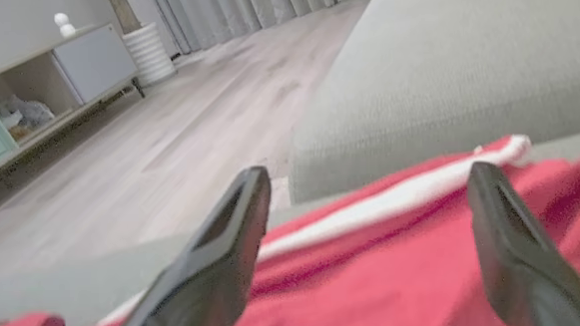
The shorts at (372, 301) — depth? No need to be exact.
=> 22 centimetres
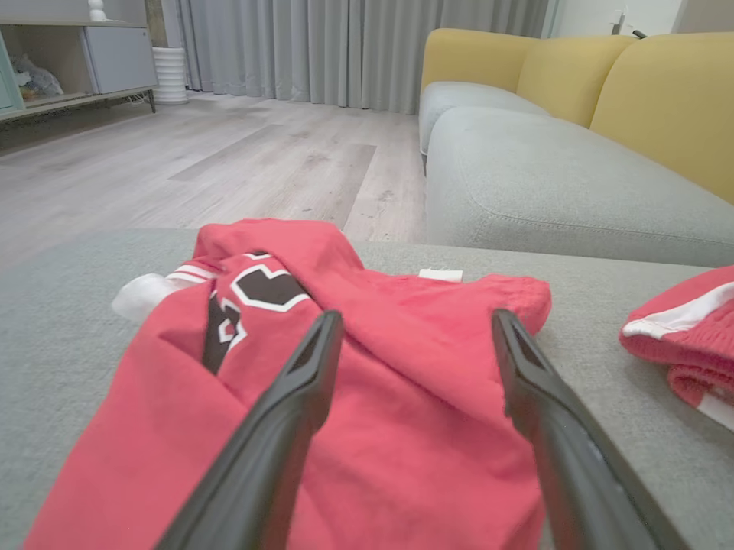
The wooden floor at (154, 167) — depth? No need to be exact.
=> 164 centimetres
